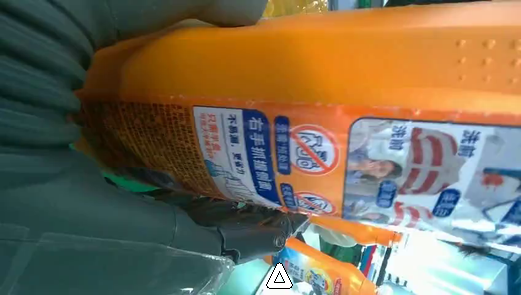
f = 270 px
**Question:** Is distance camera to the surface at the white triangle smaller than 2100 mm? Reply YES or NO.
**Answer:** YES.

